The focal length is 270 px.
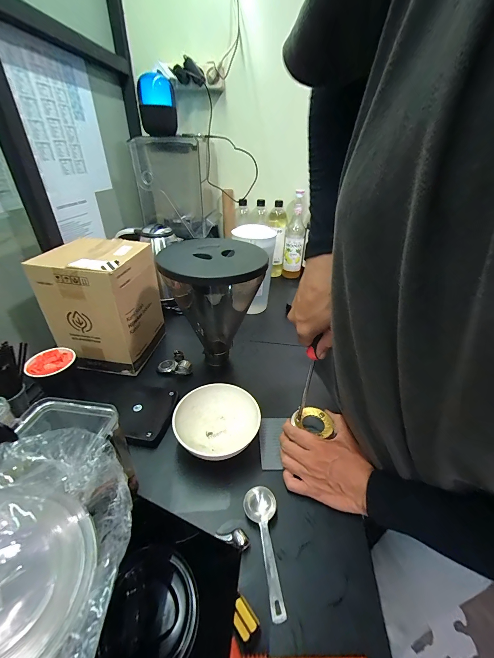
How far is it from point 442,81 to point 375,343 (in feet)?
0.561

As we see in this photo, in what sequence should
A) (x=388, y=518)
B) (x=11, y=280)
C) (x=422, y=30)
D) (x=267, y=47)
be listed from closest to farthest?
(x=422, y=30), (x=388, y=518), (x=11, y=280), (x=267, y=47)

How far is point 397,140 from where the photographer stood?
16.1cm

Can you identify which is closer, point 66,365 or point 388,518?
point 388,518

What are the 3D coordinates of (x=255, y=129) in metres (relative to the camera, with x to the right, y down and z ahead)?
(0.030, -0.674, 0.915)

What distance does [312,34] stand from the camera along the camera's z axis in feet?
0.711

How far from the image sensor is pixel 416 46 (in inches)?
5.66

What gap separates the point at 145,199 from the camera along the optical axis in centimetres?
92.5

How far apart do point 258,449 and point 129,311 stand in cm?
35.3

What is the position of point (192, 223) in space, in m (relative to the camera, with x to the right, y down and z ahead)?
(-0.190, -0.372, 0.955)

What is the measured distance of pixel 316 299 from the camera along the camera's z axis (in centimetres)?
32.9

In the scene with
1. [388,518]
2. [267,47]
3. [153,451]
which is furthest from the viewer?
[267,47]

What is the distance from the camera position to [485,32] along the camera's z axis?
115mm

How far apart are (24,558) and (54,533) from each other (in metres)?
0.017

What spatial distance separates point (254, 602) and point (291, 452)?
174 millimetres

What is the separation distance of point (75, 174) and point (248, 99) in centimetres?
58.4

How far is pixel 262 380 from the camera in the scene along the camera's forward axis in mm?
617

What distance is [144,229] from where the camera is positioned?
755 mm

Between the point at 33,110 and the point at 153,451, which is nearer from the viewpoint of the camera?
the point at 153,451

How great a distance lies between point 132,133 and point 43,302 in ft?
2.539

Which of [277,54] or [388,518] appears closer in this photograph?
[388,518]

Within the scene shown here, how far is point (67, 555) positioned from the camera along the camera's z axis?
17.4 cm

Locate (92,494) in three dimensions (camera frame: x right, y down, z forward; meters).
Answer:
(-0.115, 0.123, 0.202)
